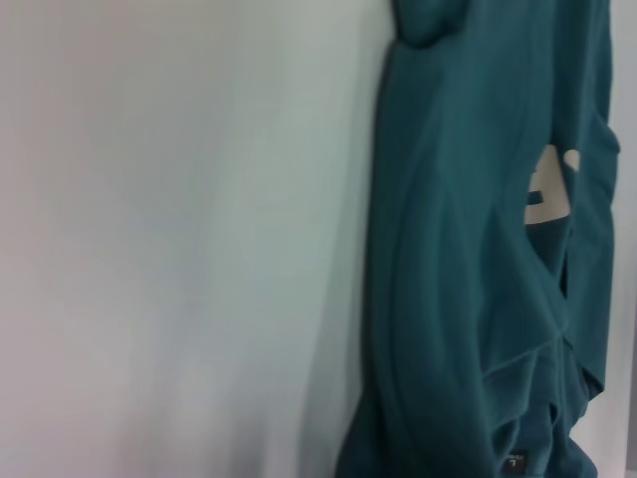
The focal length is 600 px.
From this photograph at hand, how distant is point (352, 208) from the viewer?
20.7cm

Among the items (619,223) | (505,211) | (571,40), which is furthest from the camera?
(619,223)

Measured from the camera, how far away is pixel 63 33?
11.6 centimetres

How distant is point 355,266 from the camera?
0.209 meters

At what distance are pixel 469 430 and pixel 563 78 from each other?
27.1 centimetres

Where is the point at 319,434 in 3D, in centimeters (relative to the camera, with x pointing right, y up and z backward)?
(0.3, -6.1, -19.3)

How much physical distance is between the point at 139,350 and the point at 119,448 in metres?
0.021

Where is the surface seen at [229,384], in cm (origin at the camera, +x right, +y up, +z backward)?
(-2.1, -3.7, -15.7)

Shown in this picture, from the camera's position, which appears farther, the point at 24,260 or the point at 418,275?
the point at 418,275

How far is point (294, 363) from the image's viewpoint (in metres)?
0.180

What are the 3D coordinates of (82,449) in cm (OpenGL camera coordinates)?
(-4.6, -4.1, -12.2)

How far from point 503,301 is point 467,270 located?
0.215 feet

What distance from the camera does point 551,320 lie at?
294 millimetres

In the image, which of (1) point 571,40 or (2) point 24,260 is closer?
(2) point 24,260

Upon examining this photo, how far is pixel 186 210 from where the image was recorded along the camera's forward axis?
0.143m

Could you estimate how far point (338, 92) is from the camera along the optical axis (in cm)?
19.8

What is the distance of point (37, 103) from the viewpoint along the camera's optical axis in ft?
0.368

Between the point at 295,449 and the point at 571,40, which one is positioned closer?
the point at 295,449

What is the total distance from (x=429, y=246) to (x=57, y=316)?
0.448 ft

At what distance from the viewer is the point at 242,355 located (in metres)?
0.161

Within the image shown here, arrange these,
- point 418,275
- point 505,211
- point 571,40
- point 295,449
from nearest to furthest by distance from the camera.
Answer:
1. point 295,449
2. point 418,275
3. point 505,211
4. point 571,40

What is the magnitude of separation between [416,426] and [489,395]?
104 millimetres
